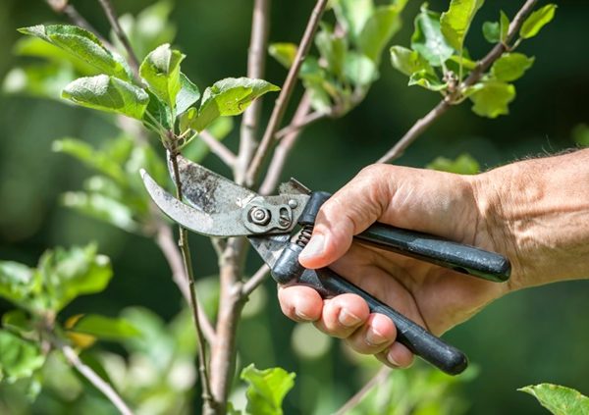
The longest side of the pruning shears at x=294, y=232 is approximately 21.2 cm.
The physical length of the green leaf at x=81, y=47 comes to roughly 5.8 cm.
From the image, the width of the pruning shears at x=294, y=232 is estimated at 5.2 cm.
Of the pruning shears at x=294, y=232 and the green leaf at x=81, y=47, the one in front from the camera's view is the green leaf.
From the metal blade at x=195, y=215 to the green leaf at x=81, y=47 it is 12.3 cm.
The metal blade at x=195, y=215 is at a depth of 82.7 cm.
